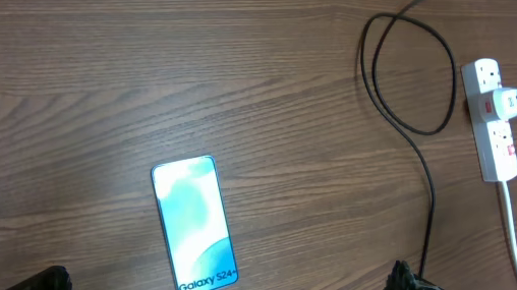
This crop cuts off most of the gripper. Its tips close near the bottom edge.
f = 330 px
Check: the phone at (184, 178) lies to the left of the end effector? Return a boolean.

true

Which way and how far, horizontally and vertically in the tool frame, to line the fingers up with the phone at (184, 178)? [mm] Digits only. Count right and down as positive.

-58, 109

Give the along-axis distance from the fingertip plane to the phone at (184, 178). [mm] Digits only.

273

